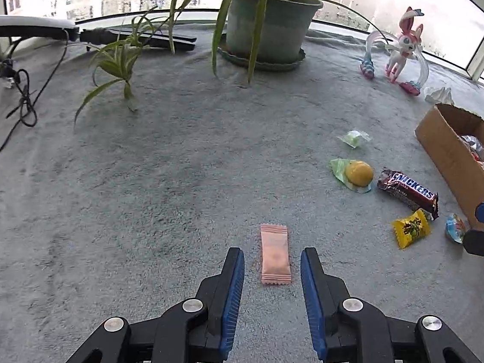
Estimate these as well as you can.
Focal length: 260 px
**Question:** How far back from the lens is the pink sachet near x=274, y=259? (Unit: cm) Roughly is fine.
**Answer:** The camera is 19 centimeters from the pink sachet near x=274, y=259.

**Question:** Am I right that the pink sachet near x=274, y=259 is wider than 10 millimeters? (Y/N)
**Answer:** Y

